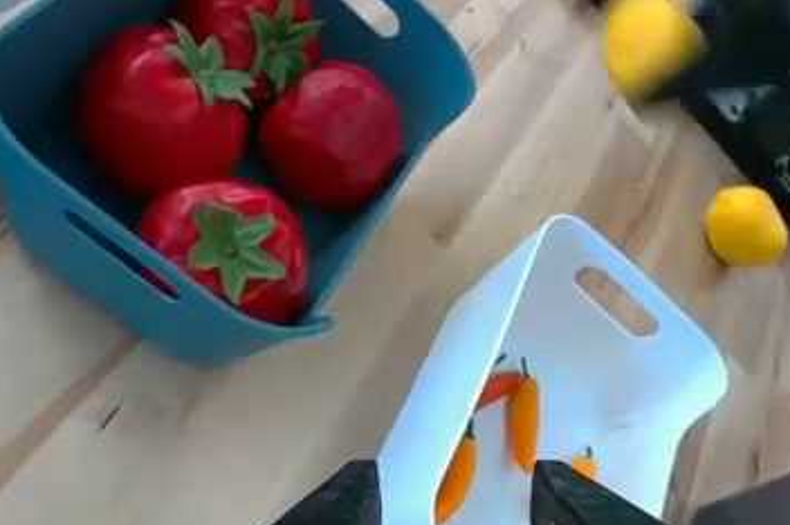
Q1. Distance from the jaw tips to the lemon at 647,43 along the approach axis (cm)? Round it. Digits only.
A1. 31

Q2. Lateral offset, tool tip to the lemon at 647,43 (cm)? Round it. Digits only. Use signs: + is left.
A2. -12

